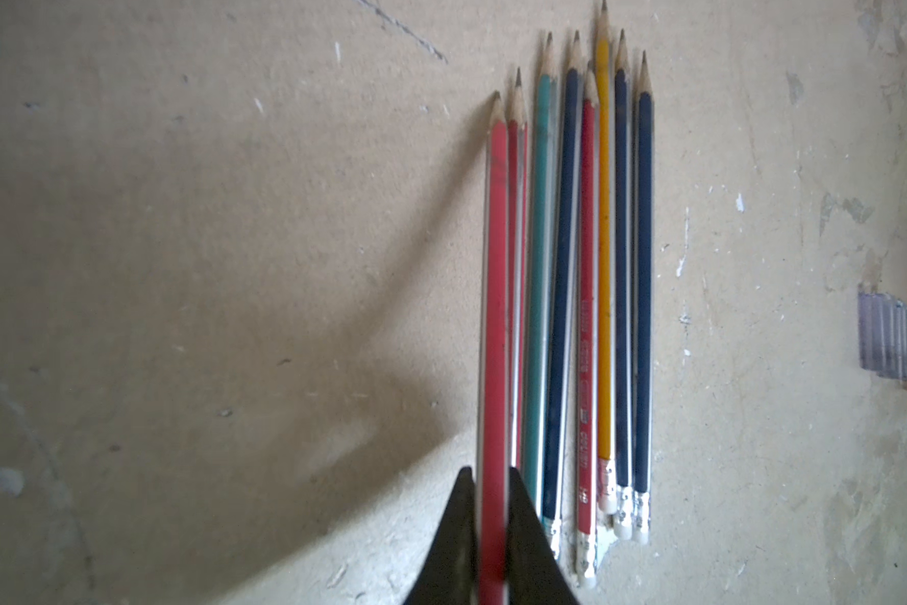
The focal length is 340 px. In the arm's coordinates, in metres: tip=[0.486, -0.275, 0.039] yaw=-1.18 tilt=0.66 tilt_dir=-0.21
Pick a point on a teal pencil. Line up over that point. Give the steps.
Teal pencil: pixel (546, 103)
Spot straight below the gripper: (464, 463)
Gap right in the image ~ 0.028 m
Gap up in the image ~ 0.116 m
Image right, in the arm's axes = (cos(yaw), sin(yaw)) = (cos(-1.18), sin(-1.18)) = (0.381, -0.925)
Image up, in the arm's axes = (-sin(yaw), cos(yaw)) = (0.925, 0.381)
Move = gap right * image right + gap up * image up = 0.028 * (0.381, -0.925) + 0.116 * (0.925, 0.381) = (0.118, 0.018) m
Target = tip + move = (0.486, -0.275) + (0.118, 0.018) = (0.604, -0.257) m
Length of the move = sqrt(0.118**2 + 0.018**2) = 0.119 m
Lined up before moving (within 0.02 m)? 0.119 >= 0.02, so no
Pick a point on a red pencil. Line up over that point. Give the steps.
Red pencil: pixel (590, 101)
Spot straight below the gripper: (464, 463)
Gap right in the image ~ 0.048 m
Gap up in the image ~ 0.121 m
Image right, in the arm's axes = (cos(yaw), sin(yaw)) = (cos(-1.18), sin(-1.18)) = (0.381, -0.925)
Image up, in the arm's axes = (-sin(yaw), cos(yaw)) = (0.925, 0.381)
Move = gap right * image right + gap up * image up = 0.048 * (0.381, -0.925) + 0.121 * (0.925, 0.381) = (0.130, 0.002) m
Target = tip + move = (0.486, -0.275) + (0.130, 0.002) = (0.616, -0.273) m
Length of the move = sqrt(0.130**2 + 0.002**2) = 0.130 m
Lined up before moving (within 0.02 m)? 0.130 >= 0.02, so no
